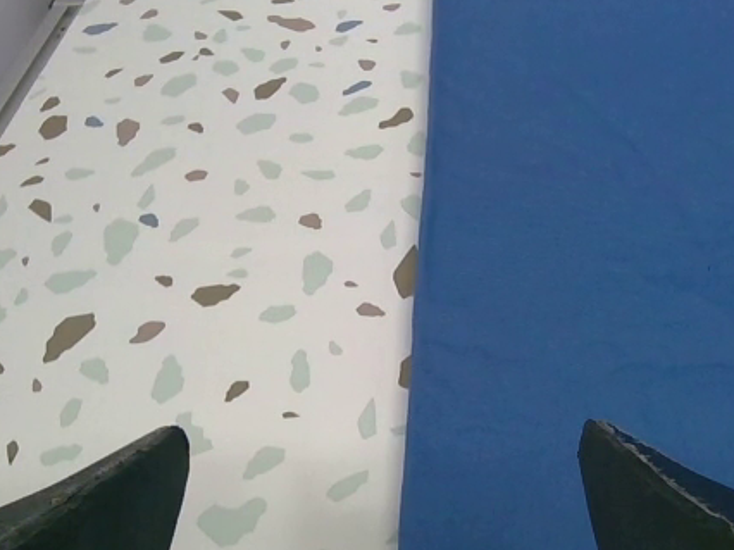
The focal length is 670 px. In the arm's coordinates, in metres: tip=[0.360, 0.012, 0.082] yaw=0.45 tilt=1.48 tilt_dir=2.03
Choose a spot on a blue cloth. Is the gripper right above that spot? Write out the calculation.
Blue cloth: pixel (693, 231)
Spot straight below the gripper: (414, 544)
Error right in the image ≈ 0.112 m
Error up in the image ≈ 0.120 m
Image right, in the arm's axes = (cos(yaw), sin(yaw)) = (cos(0.45), sin(0.45)) = (0.900, 0.435)
Image up, in the arm's axes = (-sin(yaw), cos(yaw)) = (-0.435, 0.900)
Move = error right × image right + error up × image up = 0.112 × (0.900, 0.435) + 0.120 × (-0.435, 0.900) = (0.049, 0.157) m
Goal = tip + move = (0.360, 0.012) + (0.049, 0.157) = (0.409, 0.169) m
Length of the move = √(0.049² + 0.157²) = 0.164 m
Lined up (within 0.02 m)? 0.164 ≥ 0.02, so no
